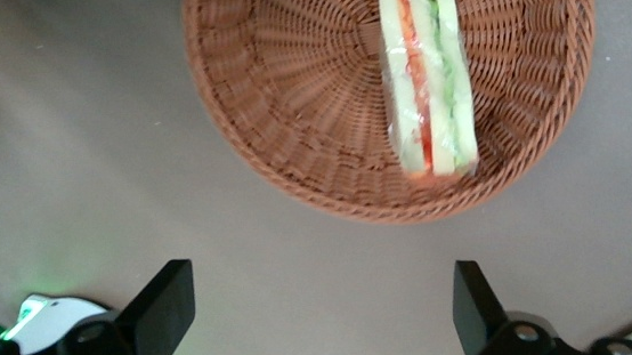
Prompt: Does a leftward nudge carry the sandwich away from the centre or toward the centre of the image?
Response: Toward the centre

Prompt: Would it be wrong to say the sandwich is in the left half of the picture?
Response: Yes

